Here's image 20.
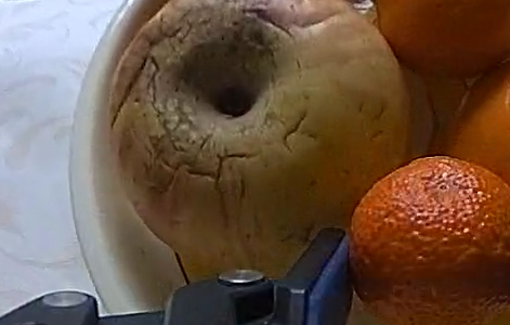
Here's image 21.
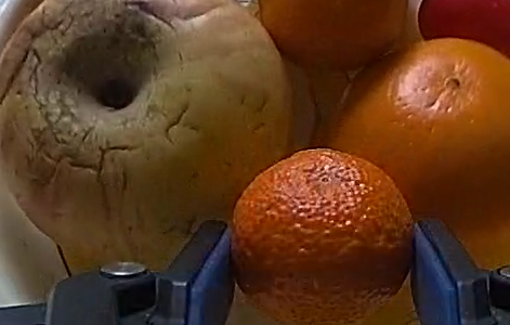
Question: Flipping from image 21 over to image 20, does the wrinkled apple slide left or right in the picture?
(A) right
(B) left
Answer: (A) right

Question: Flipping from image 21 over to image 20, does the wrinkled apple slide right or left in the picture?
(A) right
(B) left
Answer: (A) right

